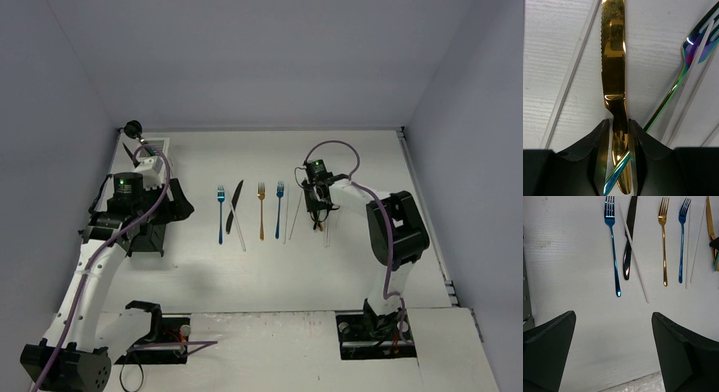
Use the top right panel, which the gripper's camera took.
Among the iridescent teal fork near 695,46 and the gold knife near 613,54, the end effector's fingertips are closer to the gold knife.
